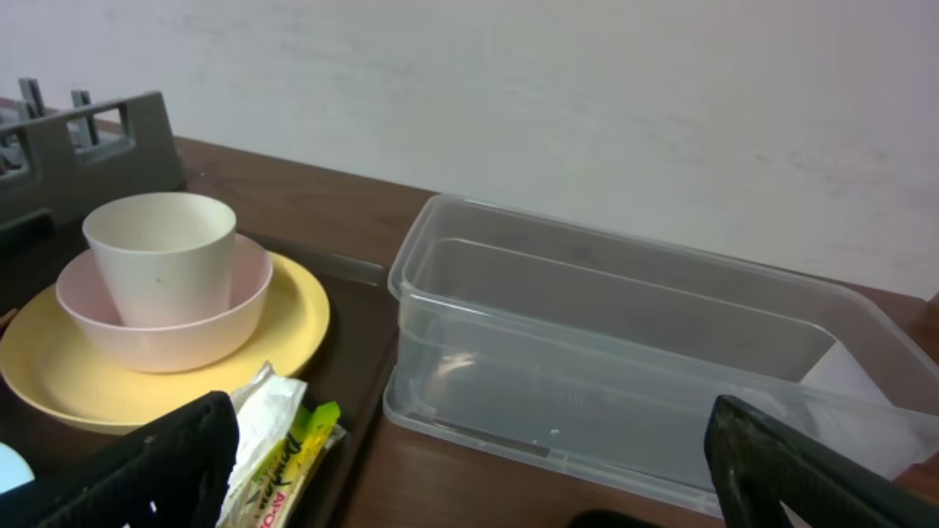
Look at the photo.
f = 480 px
which is further from the gripper's fingertips, the yellow plate at x=301, y=326 or the white cup at x=163, y=254? give the object's name.
The yellow plate

Looking at the picture, is the pink bowl at x=166, y=336 down or up from the white cup at x=163, y=254? Just say which.
Down

As seen in the frame, on which horizontal side of the pink bowl at x=166, y=336 are the fingertips?
Right

